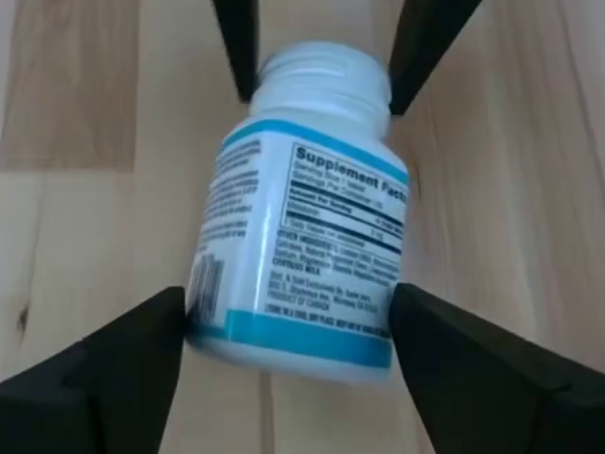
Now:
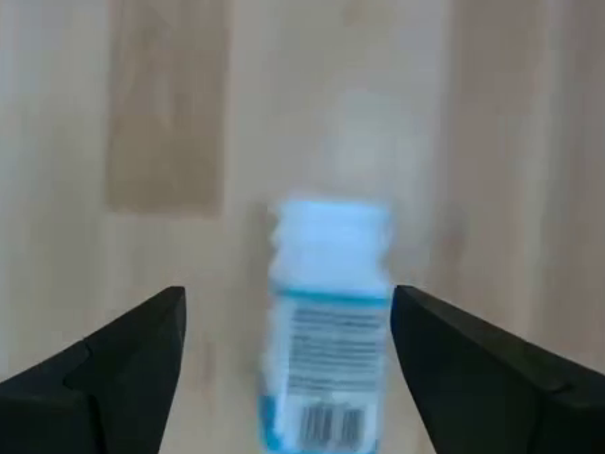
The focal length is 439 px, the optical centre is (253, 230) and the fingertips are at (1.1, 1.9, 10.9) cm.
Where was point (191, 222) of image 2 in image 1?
[98, 179]
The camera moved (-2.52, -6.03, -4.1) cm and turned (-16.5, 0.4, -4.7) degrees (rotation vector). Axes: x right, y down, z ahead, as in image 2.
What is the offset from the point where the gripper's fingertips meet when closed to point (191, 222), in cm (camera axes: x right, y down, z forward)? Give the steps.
In image 1: (98, 179)
Lens distortion: small
Corrected for the turn = (98, 179) rotated by (16.5, -0.4, 4.7) degrees = (92, 28)
Parallax in y = 28 - 222 = -194 px
Pixels from centre = 28 - 230 = -202 px
Depth = (focal length * move down - pixels from centre * move ahead) / parallax = (439 * (-6.03) - (-202) * (-4.1)) / (-194) = (-2647.17 - 828.2) / (-194) = -3475.37 / (-194) = 17.9 cm
Right of the camera = (x - centre x) * depth / focal length = (191 - 253) * 17.9 / 439 = -2.5 cm
Down from the camera = (y - centre y) * depth / focal length = (222 - 230) * 17.9 / 439 = -0.3 cm
Offset = (right, down, depth) - fingertips = (-2.5, -0.3, 17.9) - (1.1, 1.9, 10.9) = (-3.6, -2.2, 7.0) cm
Between the fingers? no
